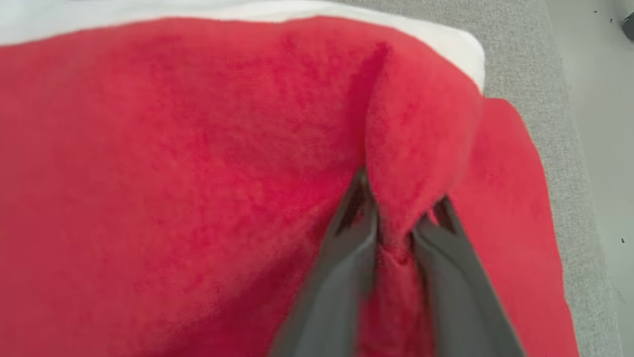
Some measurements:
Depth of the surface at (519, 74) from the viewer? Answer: Maybe 22.1 cm.
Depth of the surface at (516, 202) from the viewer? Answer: Maybe 16.8 cm.
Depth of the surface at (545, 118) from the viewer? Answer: Maybe 21.4 cm.
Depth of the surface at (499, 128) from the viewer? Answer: Maybe 17.7 cm.
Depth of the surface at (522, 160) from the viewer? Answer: Maybe 17.9 cm.
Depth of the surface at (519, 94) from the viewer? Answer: Maybe 21.6 cm.
